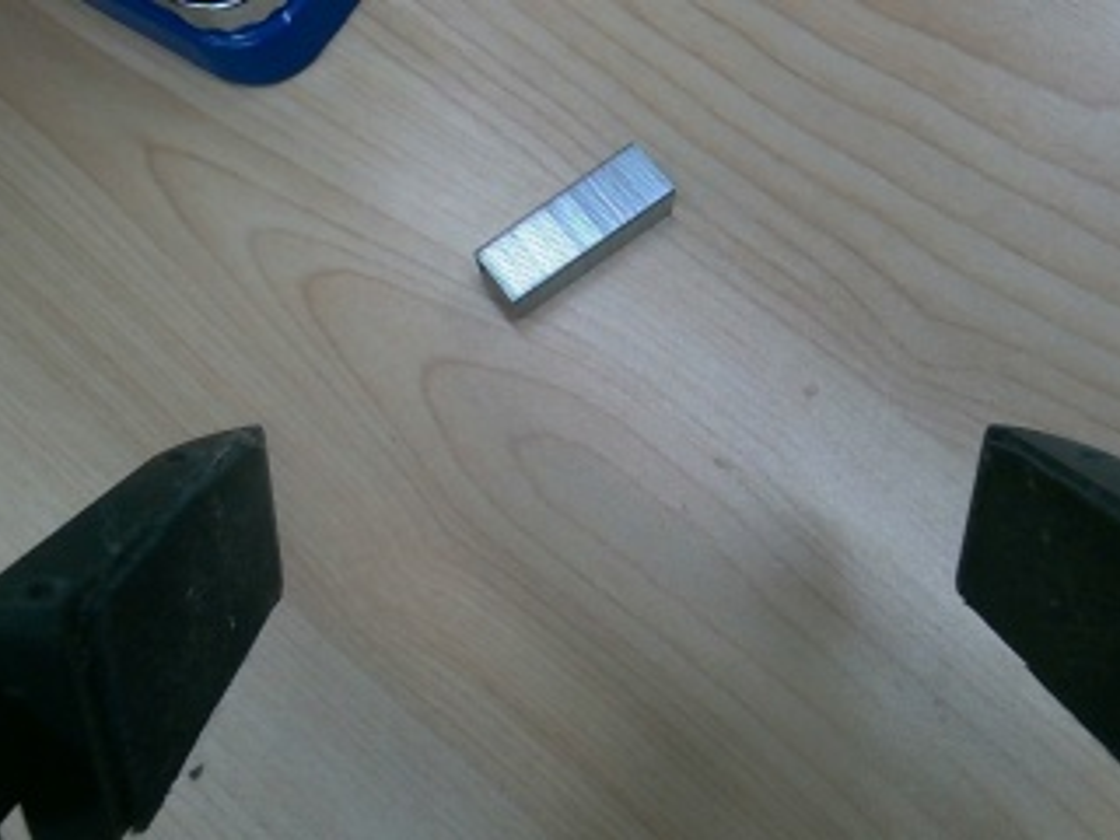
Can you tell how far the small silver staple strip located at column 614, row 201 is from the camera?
13.5 centimeters
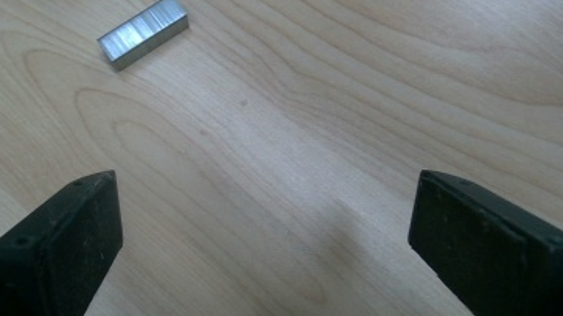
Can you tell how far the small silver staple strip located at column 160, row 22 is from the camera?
13.6 centimeters
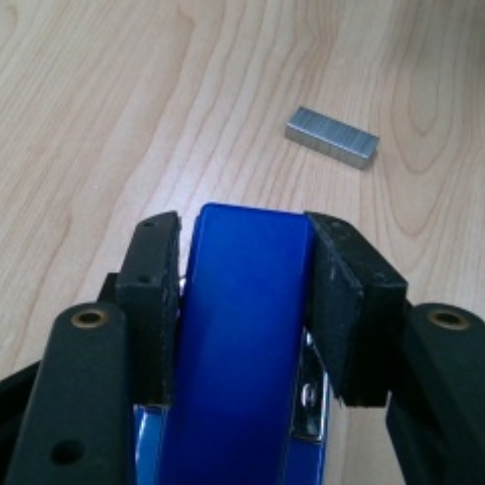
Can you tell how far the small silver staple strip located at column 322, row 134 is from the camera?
17.8 centimeters
